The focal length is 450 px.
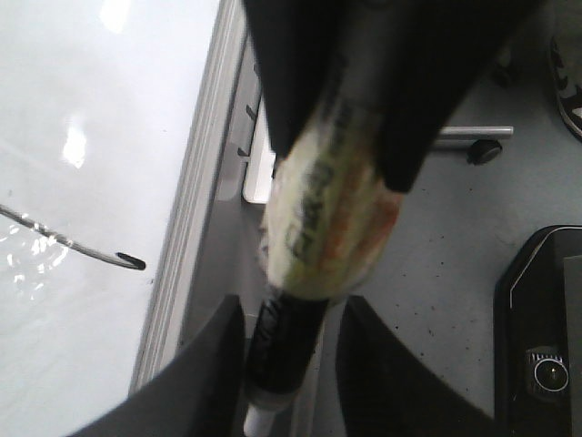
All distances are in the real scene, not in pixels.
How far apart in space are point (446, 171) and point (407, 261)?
0.739 feet

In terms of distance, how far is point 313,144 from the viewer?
0.079 m

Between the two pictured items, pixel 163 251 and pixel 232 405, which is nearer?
pixel 232 405

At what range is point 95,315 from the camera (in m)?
0.205

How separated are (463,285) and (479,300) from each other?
42 millimetres

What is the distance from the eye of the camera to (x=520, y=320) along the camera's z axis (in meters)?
0.786

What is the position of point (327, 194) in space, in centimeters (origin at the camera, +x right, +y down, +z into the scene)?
(0.7, -0.1, 8.1)

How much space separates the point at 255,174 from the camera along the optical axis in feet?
1.278

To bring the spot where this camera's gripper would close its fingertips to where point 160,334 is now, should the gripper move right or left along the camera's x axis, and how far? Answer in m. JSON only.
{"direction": "left", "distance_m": 0.063}

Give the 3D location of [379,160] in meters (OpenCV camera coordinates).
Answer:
(0.015, -0.007, 0.078)

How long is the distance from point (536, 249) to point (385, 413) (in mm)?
874

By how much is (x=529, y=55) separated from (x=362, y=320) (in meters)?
1.151

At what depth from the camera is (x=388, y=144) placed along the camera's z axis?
0.073 meters

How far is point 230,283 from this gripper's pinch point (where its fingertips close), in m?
0.262

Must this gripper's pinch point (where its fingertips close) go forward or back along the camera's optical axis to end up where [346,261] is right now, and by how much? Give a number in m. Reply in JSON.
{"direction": "back", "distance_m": 0.027}

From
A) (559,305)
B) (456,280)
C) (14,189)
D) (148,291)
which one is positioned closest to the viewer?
(14,189)

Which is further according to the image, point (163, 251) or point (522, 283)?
point (522, 283)

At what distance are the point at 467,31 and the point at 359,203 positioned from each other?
0.036 m

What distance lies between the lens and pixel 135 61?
23.1 cm

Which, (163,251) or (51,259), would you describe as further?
(163,251)

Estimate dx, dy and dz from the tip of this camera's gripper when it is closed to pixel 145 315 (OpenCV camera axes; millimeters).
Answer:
(-70, 22, 100)

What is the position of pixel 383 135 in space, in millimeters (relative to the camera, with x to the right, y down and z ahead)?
(15, -11, 74)

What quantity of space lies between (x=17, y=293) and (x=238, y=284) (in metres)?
0.211

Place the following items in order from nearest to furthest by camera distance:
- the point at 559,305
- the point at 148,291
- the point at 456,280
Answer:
the point at 148,291
the point at 559,305
the point at 456,280

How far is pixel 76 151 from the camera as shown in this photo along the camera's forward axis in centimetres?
21.0

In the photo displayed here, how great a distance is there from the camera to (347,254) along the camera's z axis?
0.088 m

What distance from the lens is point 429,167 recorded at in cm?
104.0
